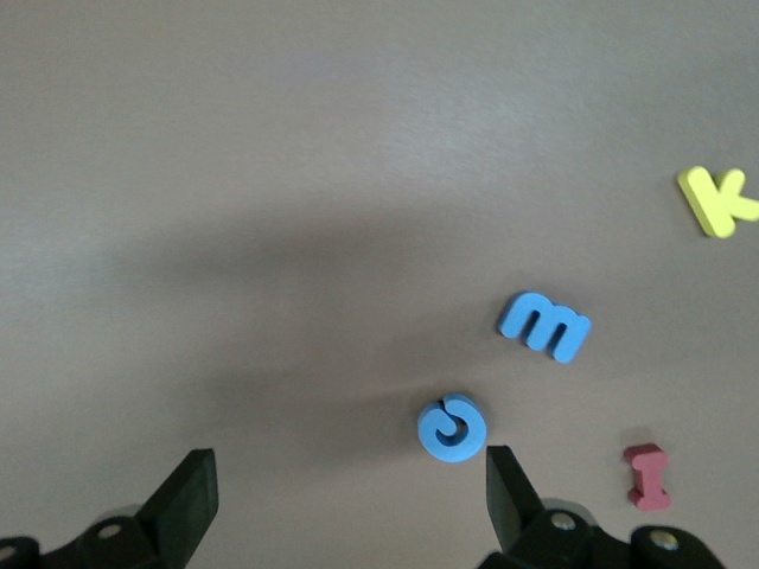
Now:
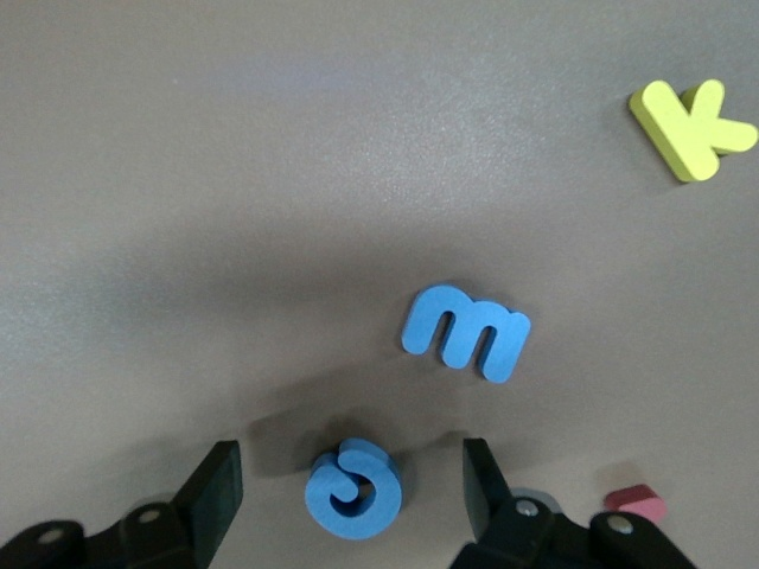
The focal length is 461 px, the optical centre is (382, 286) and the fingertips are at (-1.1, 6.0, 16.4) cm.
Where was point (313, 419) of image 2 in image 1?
[426, 376]
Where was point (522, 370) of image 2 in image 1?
[579, 356]
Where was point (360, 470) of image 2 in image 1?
[459, 414]
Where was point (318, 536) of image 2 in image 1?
[423, 459]
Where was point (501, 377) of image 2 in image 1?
[564, 359]
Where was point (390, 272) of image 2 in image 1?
[492, 277]
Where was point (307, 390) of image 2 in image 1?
[427, 356]
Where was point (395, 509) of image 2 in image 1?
[481, 441]
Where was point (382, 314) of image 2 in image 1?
[485, 307]
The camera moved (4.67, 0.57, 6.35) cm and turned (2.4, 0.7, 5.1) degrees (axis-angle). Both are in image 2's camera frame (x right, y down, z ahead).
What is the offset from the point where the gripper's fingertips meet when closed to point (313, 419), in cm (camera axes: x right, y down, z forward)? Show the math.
Match in image 1: (426, 376)
Lens distortion: small
Without the rotation = (426, 376) rotated by (-2.4, -0.7, -5.1) degrees = (429, 392)
Shift in x = 429 - 313 = 116 px
Pixels from centre = 429 - 382 = 47 px
Depth = (focal length · move right - pixels from centre · move ahead) / shift = (461 · 4.67 - 47 · 6.35) / 116 = (2152.87 - 298.45) / 116 = 1854.42 / 116 = 16.0 cm
Right of the camera = (x - centre x) · depth / focal length = (313 - 382) · 16.0 / 461 = -2.4 cm
Down from the camera = (y - centre y) · depth / focal length = (419 - 286) · 16.0 / 461 = 4.6 cm
From the fingertips = (right, down, depth) - fingertips = (-2.4, 4.6, 16.0) - (-1.1, 6.0, 16.4) = (-1.3, -1.4, -0.4) cm
Between the fingers? maybe
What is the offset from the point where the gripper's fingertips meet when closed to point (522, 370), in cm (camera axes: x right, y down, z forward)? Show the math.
Match in image 1: (579, 356)
Lens distortion: small
Without the rotation = (579, 356) rotated by (-2.4, -0.7, -5.1) degrees = (580, 358)
Shift in x = 580 - 522 = 58 px
Pixels from centre = 580 - 382 = 198 px
Depth = (focal length · move right - pixels from centre · move ahead) / shift = (461 · 4.67 - 198 · 6.35) / 58 = (2152.87 - 1257.3) / 58 = 895.57 / 58 = 15.4 cm
Right of the camera = (x - centre x) · depth / focal length = (522 - 382) · 15.4 / 461 = 4.7 cm
Down from the camera = (y - centre y) · depth / focal length = (370 - 286) · 15.4 / 461 = 2.8 cm
From the fingertips = (right, down, depth) - fingertips = (4.7, 2.8, 15.4) - (-1.1, 6.0, 16.4) = (5.8, -3.2, -1.0) cm
Between the fingers? no
